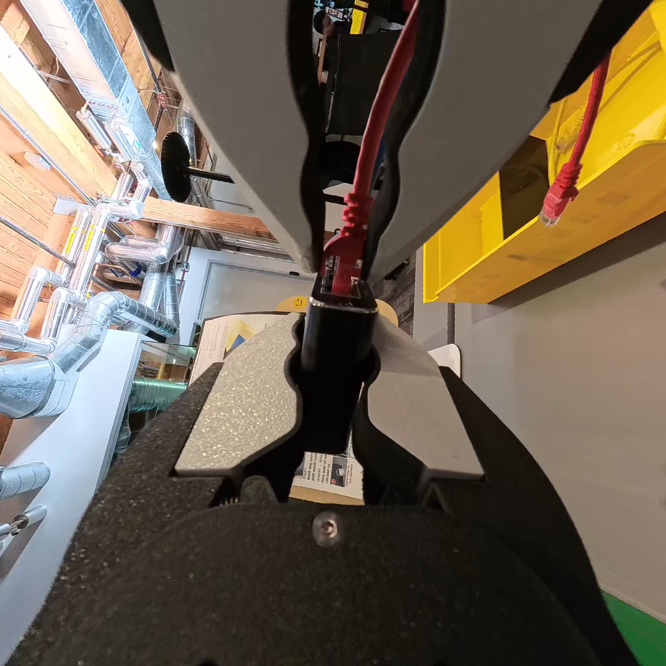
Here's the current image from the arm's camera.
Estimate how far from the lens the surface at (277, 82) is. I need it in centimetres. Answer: It's 4.9 cm away.
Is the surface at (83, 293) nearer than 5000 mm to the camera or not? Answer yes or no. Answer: yes
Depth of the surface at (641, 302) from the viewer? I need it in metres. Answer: About 0.247 m.
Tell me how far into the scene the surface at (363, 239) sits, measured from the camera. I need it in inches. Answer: It's roughly 3.3 in from the lens.
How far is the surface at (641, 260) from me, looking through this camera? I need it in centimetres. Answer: It's roughly 25.2 cm from the lens.
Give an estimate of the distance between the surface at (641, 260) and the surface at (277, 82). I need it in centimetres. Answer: Straight line: 35.3 cm.
